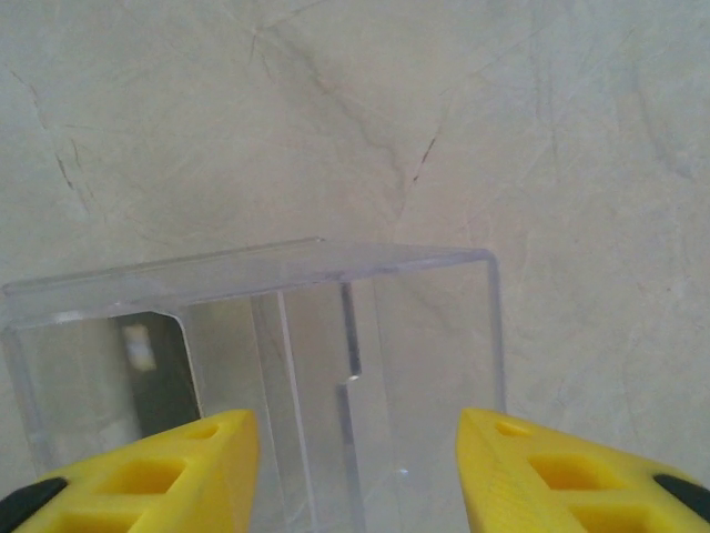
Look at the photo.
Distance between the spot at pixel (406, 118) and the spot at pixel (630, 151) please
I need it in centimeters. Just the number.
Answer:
10.9
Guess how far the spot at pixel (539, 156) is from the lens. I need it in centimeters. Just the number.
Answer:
17.4
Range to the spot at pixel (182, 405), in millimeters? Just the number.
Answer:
139
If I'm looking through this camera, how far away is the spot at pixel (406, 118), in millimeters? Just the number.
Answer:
153
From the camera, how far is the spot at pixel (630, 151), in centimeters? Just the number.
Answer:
18.9
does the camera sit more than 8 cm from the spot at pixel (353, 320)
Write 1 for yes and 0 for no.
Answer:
1
